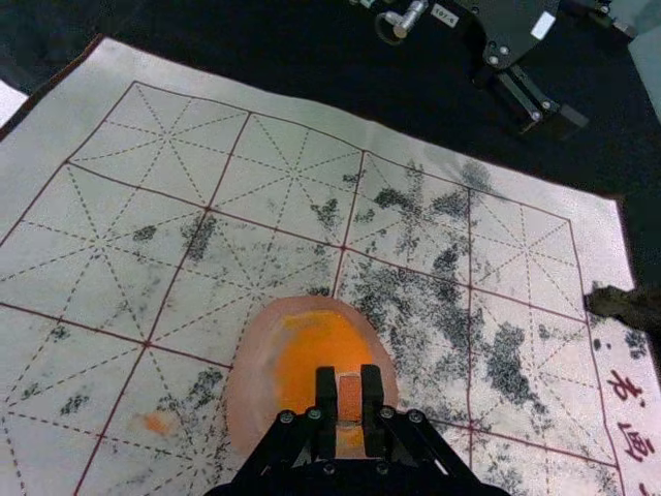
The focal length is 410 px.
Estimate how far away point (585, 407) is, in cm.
26.9
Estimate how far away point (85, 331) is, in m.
0.224
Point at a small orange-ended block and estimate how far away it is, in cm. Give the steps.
Position in the image: (349, 395)
Endpoints: (349, 375), (349, 421)
Size in pixels = 421 - 375 = 46 px
Real size: about 1.6 cm
Depth = focal length * real size / size in pixels = 410 * 1.6 / 46 = 14.3 cm
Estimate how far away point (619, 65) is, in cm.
53.4
